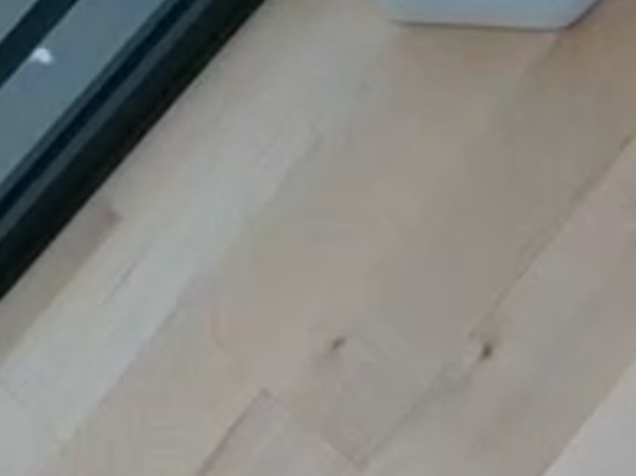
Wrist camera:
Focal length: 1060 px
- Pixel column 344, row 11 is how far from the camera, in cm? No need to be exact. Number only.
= 42
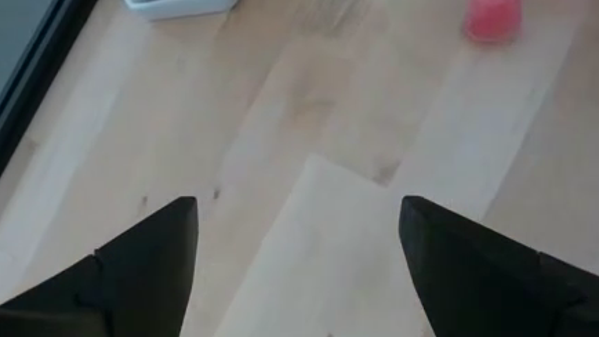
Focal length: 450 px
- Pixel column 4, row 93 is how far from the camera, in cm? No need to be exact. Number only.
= 31
